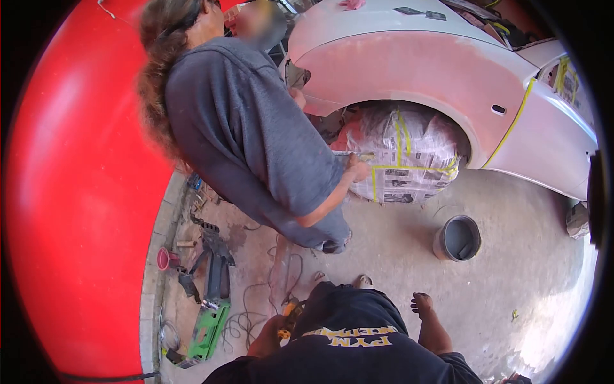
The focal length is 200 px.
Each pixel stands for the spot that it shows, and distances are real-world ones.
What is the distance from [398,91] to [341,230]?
0.545 m

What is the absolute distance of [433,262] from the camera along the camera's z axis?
3.951 feet

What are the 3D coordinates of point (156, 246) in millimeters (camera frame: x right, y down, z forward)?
(-1702, 533, 1724)

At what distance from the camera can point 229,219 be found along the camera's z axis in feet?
6.235

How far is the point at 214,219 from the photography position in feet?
6.341

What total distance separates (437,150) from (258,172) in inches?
34.44

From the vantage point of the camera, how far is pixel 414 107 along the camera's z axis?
31.12 inches

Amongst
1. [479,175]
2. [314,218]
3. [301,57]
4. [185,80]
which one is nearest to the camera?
[185,80]

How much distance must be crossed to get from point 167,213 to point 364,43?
2.485 metres

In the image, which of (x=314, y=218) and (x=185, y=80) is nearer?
(x=185, y=80)

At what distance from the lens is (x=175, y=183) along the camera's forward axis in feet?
6.254

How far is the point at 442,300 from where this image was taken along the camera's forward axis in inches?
41.67

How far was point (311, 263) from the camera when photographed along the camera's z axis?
1.510m

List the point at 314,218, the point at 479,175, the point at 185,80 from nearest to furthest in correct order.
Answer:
the point at 185,80, the point at 314,218, the point at 479,175

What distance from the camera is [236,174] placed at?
0.303 m

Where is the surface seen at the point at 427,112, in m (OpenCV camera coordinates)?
(0.616, -0.440, 0.766)

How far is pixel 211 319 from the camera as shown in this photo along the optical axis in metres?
1.333

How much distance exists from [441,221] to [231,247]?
6.132 feet

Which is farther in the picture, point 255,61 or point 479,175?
point 479,175

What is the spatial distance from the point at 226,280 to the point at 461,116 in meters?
2.039

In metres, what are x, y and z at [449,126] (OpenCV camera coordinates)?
(0.742, -0.375, 0.743)

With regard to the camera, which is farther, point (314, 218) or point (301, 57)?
point (301, 57)

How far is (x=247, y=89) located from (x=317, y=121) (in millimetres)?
1994
